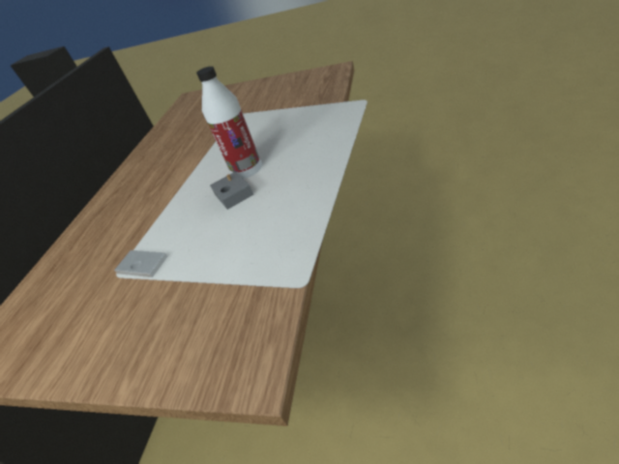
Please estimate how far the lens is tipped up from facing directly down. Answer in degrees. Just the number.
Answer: 49
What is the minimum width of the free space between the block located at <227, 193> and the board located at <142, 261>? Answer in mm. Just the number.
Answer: 127
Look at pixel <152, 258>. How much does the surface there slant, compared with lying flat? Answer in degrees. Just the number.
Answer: 0
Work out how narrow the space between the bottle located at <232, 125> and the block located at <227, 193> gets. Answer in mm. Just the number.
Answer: 7
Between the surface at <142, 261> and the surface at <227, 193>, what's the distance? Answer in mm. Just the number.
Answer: 176
